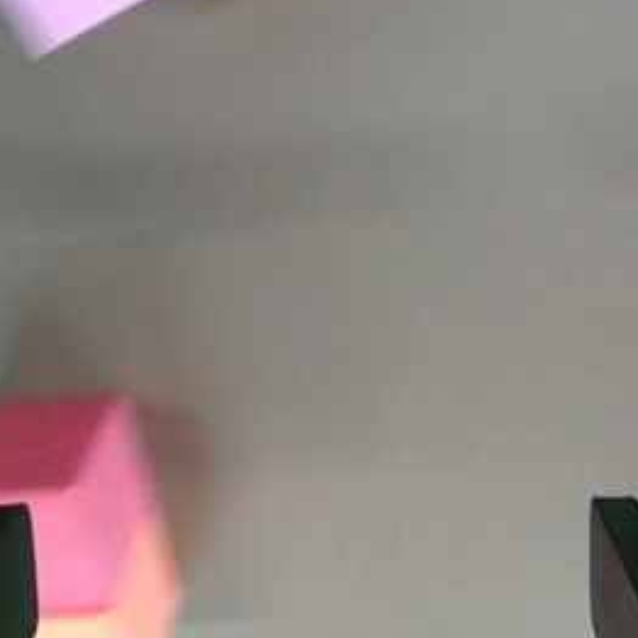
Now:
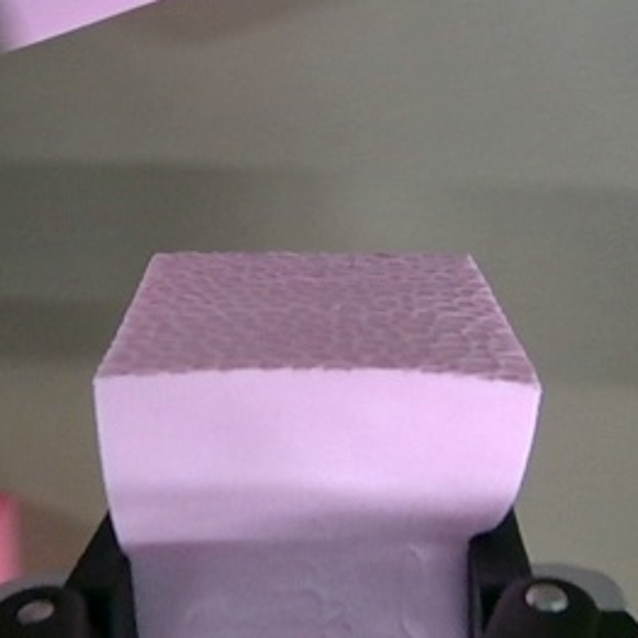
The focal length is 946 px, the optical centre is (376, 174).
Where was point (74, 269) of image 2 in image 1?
[139, 209]
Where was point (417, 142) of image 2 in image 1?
[405, 67]
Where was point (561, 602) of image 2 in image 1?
on the gripper
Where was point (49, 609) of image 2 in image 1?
on the gripper
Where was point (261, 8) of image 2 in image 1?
out of view
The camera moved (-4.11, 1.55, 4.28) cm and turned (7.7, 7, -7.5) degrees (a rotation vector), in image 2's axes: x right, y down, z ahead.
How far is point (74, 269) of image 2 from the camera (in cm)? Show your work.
Match in image 1: (139, 209)
Lens distortion: small
Without the rotation = (139, 209) rotated by (-7.7, -7, 7.5) degrees = (-3, 301)
Parallax in x = -3 − 74 = -77 px
Pixels from centre = -3 − 376 = -379 px
Depth = (focal length × move right − pixels from centre × move ahead) ÷ parallax = (946 × (-4.11) − (-379) × 4.28) ÷ (-77) = (-3888.06 − (-1622.12)) ÷ (-77) = -2265.94 ÷ (-77) = 29.4 cm
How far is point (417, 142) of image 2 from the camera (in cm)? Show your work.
Match in image 1: (405, 67)
Lens distortion: small
Without the rotation = (405, 67) rotated by (-7.7, -7, 7.5) degrees = (295, 191)
Parallax in x = 295 − 417 = -122 px
Pixels from centre = 295 − 376 = -81 px
Depth = (focal length × move right − pixels from centre × move ahead) ÷ parallax = (946 × (-4.11) − (-81) × 4.28) ÷ (-122) = (-3888.06 − (-346.68)) ÷ (-122) = -3541.38 ÷ (-122) = 29.0 cm
